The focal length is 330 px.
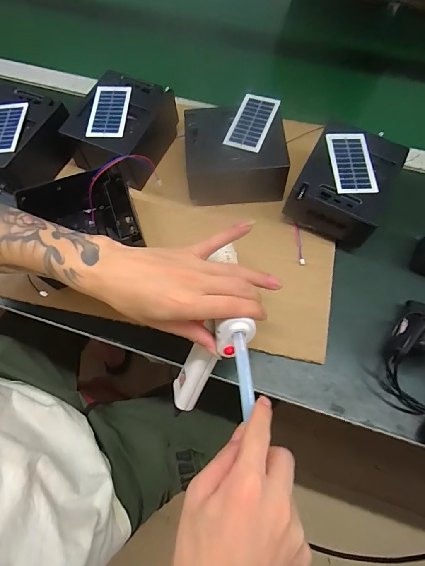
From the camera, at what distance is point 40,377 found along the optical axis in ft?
1.88

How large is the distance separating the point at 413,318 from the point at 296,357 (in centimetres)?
14.8

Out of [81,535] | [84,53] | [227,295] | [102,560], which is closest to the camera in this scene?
[227,295]

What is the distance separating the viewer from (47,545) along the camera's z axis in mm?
361

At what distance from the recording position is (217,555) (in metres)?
0.20

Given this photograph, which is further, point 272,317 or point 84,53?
point 84,53

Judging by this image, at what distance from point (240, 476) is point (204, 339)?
0.13 m

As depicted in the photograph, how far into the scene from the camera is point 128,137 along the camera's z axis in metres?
0.46

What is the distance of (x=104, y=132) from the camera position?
45.7cm

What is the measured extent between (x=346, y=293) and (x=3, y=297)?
18.46 inches

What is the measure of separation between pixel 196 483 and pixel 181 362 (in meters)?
0.17

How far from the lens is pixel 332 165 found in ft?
1.36

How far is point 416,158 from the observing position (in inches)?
20.29

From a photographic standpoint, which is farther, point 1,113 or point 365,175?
point 1,113

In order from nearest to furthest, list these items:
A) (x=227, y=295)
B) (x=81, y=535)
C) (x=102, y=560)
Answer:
(x=227, y=295)
(x=81, y=535)
(x=102, y=560)

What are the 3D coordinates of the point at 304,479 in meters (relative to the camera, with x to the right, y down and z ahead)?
(0.294, 0.626, 1.046)

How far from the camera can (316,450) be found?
3.536 feet

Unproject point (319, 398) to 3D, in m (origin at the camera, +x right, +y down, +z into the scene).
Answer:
(0.127, 0.137, 0.388)

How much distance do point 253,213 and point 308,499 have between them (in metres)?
0.88

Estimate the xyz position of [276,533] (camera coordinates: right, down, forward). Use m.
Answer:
(0.042, 0.163, 0.214)

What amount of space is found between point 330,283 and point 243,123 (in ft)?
0.82

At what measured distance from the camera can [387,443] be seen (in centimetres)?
98.4

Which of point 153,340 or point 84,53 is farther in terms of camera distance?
point 84,53
